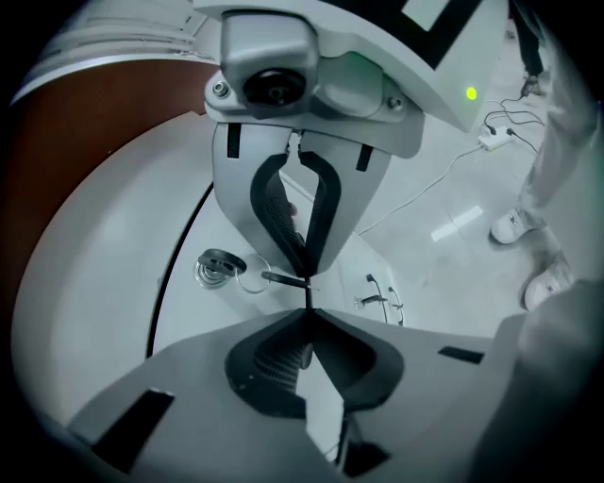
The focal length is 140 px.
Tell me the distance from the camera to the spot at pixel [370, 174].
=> About 3.3 inches.
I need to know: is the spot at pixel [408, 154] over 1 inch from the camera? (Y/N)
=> Y
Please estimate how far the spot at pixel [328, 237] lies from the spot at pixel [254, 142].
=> Best guess: 3.2 inches.
